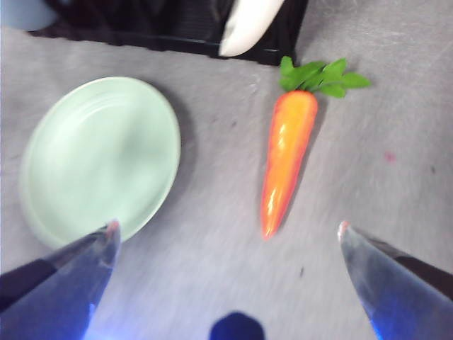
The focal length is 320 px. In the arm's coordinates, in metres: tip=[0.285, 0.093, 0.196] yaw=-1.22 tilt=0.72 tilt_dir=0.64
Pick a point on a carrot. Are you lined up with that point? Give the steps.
Carrot: at (296, 106)
Where the gripper would land, going straight down: (277, 255)
Gap right in the image ≈ 0.027 m
Gap up in the image ≈ 0.133 m
Image right, in the arm's axes = (cos(yaw), sin(yaw)) = (cos(-1.22), sin(-1.22)) = (0.344, -0.939)
Image up, in the arm's axes = (-sin(yaw), cos(yaw)) = (0.939, 0.344)
Move = gap right × image right + gap up × image up = 0.027 × (0.344, -0.939) + 0.133 × (0.939, 0.344) = (0.134, 0.020) m
Target = tip + move = (0.285, 0.093) + (0.134, 0.020) = (0.419, 0.113) m
Length of the move = √(0.134² + 0.020²) = 0.135 m
Lined up (within 0.02 m)? 0.135 ≥ 0.02, so no
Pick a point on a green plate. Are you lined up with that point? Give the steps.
Green plate: at (101, 161)
Where the gripper would land, going straight down: (277, 255)
Gap right in the image ≈ -0.207 m
Gap up in the image ≈ 0.111 m
Image right, in the arm's axes = (cos(yaw), sin(yaw)) = (cos(-1.22), sin(-1.22)) = (0.344, -0.939)
Image up, in the arm's axes = (-sin(yaw), cos(yaw)) = (0.939, 0.344)
Move = gap right × image right + gap up × image up = -0.207 × (0.344, -0.939) + 0.111 × (0.939, 0.344) = (0.033, 0.233) m
Target = tip + move = (0.285, 0.093) + (0.033, 0.233) = (0.318, 0.326) m
Length of the move = √(0.033² + 0.233²) = 0.235 m
Lined up (within 0.02 m)? 0.235 ≥ 0.02, so no
